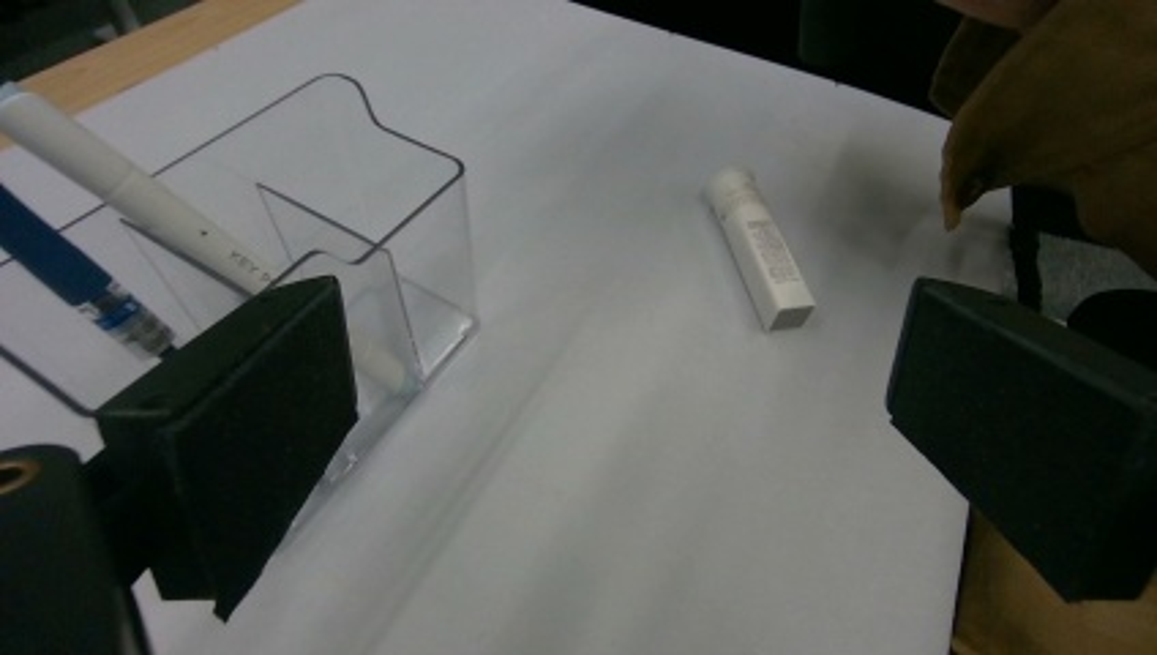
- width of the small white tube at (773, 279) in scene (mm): 22
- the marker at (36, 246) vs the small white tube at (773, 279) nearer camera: marker
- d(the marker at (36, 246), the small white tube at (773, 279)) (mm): 253
